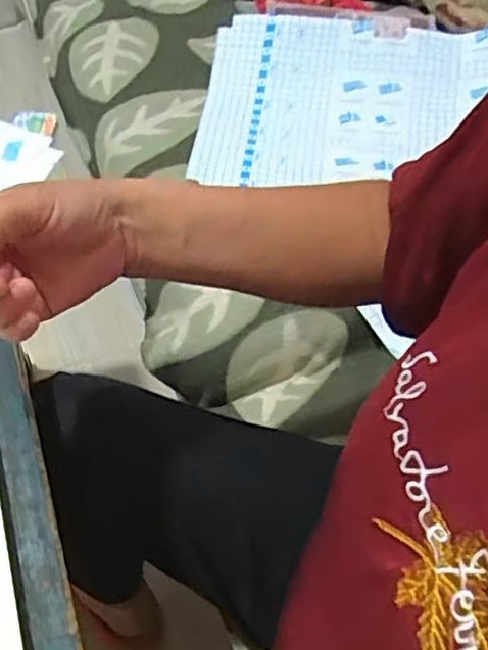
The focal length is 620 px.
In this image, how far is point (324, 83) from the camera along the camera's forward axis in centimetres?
84.7

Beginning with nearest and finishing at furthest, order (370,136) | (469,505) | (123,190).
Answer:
(469,505), (123,190), (370,136)

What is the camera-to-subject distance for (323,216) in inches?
16.14

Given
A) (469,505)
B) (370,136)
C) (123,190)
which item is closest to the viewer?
(469,505)

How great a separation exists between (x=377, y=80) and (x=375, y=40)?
5.3 cm

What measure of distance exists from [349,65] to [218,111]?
17.7cm

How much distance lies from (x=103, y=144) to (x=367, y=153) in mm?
322

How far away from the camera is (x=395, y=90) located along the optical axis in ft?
2.786

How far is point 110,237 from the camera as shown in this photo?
0.350 m

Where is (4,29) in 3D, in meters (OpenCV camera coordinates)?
(-0.643, -0.778, 1.645)

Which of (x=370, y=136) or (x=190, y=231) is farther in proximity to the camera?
(x=370, y=136)

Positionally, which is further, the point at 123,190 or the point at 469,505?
the point at 123,190

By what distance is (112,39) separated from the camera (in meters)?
0.887

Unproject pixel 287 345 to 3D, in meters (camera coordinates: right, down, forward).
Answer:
(0.039, 0.024, 0.652)

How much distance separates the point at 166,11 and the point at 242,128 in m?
0.283

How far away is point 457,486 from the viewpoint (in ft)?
0.800

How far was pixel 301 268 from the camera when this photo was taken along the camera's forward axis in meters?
0.408

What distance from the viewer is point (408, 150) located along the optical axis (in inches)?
31.67

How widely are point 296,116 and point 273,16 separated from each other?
14.6cm

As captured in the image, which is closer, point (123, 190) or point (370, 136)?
point (123, 190)

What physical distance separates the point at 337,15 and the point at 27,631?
2.718 ft

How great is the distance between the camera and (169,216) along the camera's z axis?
1.217 ft

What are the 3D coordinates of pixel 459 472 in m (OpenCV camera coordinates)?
(0.078, 0.056, 0.244)
